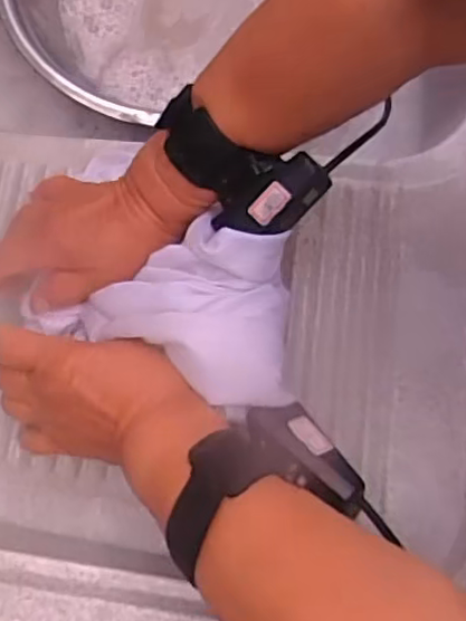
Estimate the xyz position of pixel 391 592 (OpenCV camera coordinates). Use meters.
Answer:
(0.059, 0.104, 0.291)

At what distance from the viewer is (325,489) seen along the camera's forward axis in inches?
14.73

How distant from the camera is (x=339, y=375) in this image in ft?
1.551

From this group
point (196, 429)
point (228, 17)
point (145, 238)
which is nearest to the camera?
point (196, 429)

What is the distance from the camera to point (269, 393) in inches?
15.76

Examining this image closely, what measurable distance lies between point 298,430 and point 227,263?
9.8 centimetres

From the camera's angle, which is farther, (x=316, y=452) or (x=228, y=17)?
(x=228, y=17)

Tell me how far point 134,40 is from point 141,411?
1.392 feet

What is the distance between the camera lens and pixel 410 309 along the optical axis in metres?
0.477

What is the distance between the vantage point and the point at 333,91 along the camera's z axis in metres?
0.357

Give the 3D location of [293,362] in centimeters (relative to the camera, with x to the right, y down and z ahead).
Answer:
(3.9, 3.1, 47.6)

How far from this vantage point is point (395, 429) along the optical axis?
466 mm

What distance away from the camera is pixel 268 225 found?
40.3cm

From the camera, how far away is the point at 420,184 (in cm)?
49.8

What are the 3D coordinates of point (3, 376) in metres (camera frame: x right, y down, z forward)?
(-0.137, 0.038, 0.427)

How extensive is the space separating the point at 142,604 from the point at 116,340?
0.470 ft

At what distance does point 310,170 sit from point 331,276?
0.107m

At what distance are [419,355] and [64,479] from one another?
0.814ft

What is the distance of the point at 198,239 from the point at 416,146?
0.309 meters

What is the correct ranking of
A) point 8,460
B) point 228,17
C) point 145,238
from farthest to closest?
point 228,17 → point 8,460 → point 145,238

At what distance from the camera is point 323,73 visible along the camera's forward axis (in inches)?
13.62

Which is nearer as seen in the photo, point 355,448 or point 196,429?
point 196,429
